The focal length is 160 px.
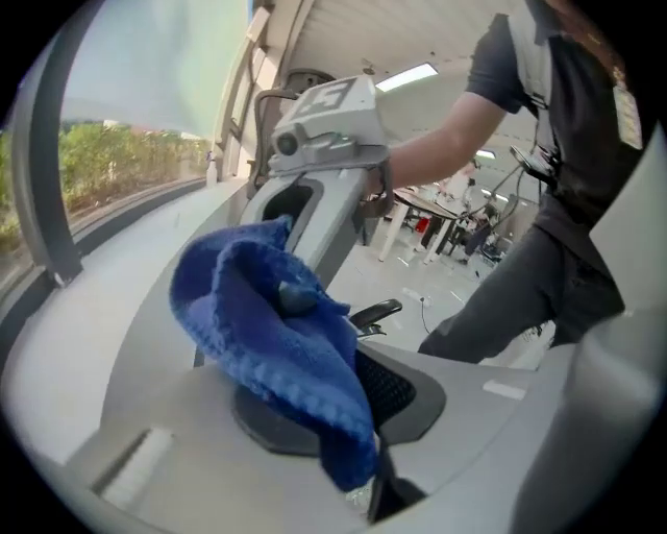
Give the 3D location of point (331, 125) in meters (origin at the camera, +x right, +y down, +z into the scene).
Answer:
(0.000, -0.121, 0.111)

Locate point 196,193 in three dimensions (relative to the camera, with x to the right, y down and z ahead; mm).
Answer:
(-899, -471, 799)

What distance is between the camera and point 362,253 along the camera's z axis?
5.508ft

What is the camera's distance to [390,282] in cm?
133.7

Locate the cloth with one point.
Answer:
(266, 335)

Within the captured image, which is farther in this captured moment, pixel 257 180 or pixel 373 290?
pixel 373 290

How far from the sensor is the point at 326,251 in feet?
0.318

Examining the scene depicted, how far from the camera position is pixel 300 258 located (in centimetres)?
9.2

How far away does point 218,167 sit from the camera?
1252mm

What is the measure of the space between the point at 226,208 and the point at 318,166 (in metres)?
0.979

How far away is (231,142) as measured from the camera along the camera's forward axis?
1.541 m

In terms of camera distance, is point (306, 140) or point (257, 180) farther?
point (257, 180)

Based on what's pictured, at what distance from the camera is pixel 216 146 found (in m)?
1.110

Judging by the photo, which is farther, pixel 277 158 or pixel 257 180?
pixel 257 180

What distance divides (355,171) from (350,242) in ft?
0.182

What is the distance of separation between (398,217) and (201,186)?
1861 mm

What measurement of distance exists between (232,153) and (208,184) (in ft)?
3.799

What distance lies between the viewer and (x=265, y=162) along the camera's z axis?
77.7 cm
